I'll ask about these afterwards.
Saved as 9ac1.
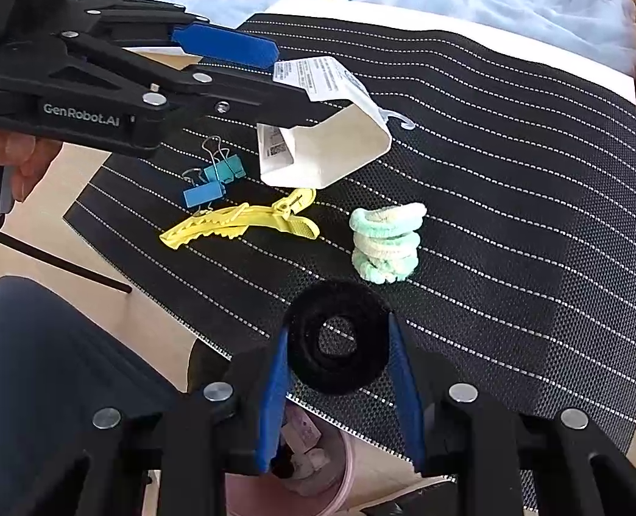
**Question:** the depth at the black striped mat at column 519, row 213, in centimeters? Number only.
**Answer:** 19.0

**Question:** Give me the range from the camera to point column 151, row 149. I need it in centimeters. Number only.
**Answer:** 10.5

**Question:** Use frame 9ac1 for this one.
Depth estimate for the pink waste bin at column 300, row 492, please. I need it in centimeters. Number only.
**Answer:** 52.7

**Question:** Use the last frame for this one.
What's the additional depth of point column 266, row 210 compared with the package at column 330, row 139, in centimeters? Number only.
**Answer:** 4.6

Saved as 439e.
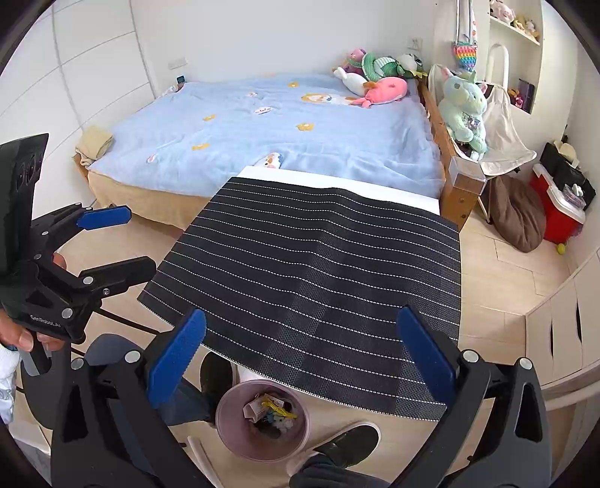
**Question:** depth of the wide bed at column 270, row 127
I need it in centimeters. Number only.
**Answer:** 76.1

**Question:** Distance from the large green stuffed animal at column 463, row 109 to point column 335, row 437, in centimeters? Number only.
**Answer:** 130.3

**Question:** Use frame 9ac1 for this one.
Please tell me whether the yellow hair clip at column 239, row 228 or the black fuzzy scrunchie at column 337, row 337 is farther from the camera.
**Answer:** yellow hair clip

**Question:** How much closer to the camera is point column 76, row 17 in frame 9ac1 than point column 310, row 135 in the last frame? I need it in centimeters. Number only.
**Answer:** 57.2

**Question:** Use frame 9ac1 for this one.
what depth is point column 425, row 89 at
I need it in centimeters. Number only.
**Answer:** 24.0

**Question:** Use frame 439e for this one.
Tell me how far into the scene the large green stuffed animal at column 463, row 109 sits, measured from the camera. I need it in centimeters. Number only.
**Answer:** 69.3

